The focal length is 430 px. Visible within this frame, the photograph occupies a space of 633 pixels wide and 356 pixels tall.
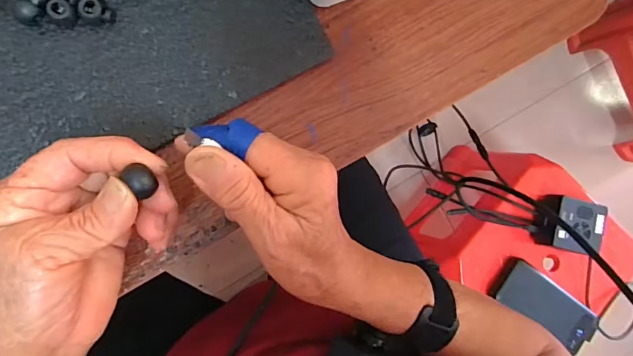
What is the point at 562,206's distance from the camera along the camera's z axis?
0.58 m

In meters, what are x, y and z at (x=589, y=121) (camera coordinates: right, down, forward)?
(0.605, -0.125, 0.939)

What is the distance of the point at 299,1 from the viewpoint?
31.7 centimetres

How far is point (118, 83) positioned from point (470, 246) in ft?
1.68

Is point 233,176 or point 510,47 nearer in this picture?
point 233,176

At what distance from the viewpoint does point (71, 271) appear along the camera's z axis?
0.20 meters

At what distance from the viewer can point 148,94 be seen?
301mm

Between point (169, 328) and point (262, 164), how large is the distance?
1.118 ft

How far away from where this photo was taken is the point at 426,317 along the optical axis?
0.898ft

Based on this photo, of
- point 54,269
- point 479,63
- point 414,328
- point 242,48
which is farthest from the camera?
point 479,63

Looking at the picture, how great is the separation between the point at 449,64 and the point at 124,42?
0.24 metres

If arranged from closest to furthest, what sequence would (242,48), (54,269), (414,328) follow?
(54,269) → (414,328) → (242,48)

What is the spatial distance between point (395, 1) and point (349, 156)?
0.13 m

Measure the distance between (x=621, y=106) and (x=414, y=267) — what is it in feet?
2.87

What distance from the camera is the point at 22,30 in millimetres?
291

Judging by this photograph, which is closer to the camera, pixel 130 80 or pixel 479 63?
pixel 130 80

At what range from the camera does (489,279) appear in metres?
0.62

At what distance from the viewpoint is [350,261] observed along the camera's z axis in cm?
24.4

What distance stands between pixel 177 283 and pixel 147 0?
0.31 metres

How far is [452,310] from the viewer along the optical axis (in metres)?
0.29

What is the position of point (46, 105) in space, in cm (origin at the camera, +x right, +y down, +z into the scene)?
(-18.3, -4.9, 29.2)

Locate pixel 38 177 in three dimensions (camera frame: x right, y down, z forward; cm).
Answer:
(-12.7, 0.0, 19.7)

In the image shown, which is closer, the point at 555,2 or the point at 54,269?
the point at 54,269
